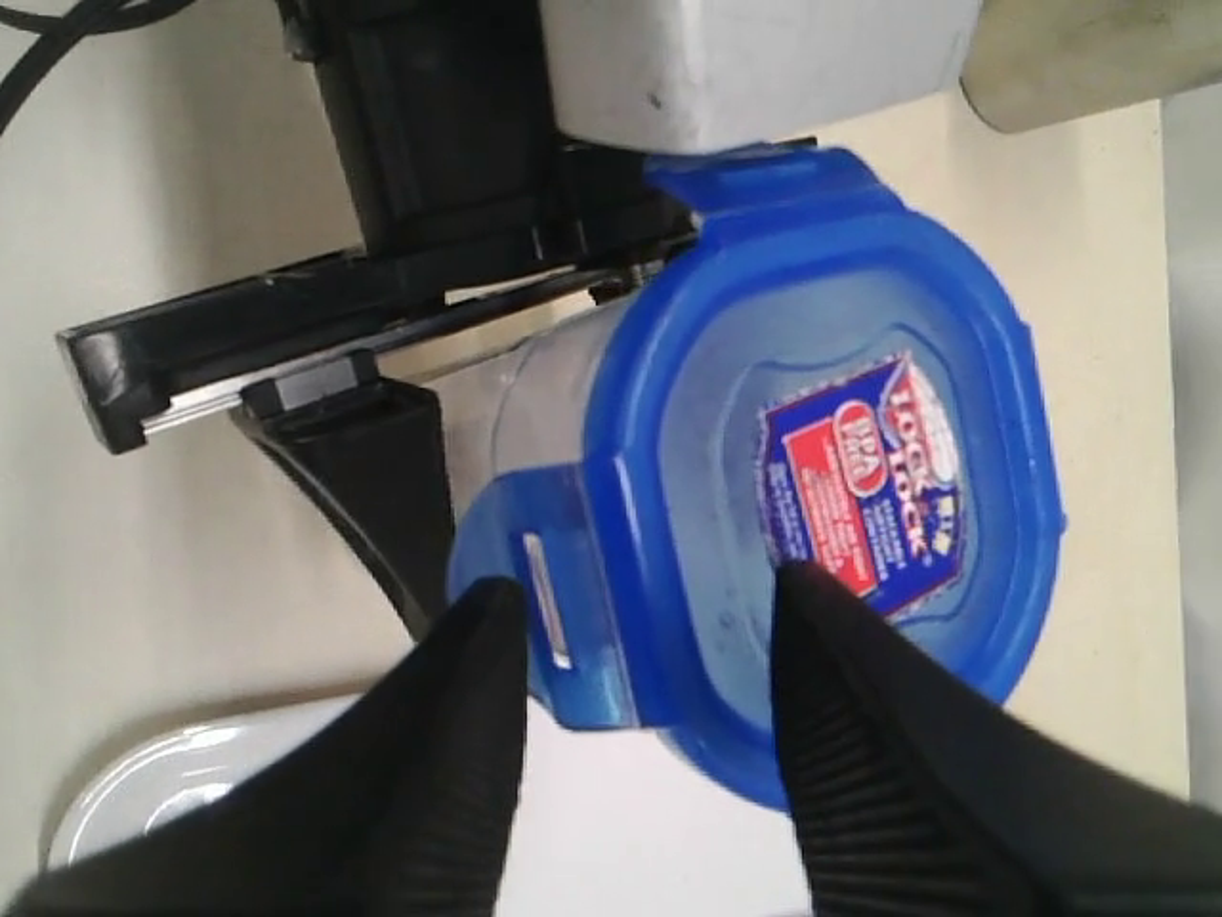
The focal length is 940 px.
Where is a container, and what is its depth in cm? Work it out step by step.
Position in the image: (816, 392)
Edges: (567, 725), (978, 262)
Apparent size = √((978 - 567)² + (725 - 262)²) = 619 px
Actual size ≈ 8.2 cm
Depth = focal length × actual size / apparent size = 940 × 8.2 / 619 = 12.5 cm
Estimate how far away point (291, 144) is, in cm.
24.8
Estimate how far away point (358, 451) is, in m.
0.14
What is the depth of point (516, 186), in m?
0.15
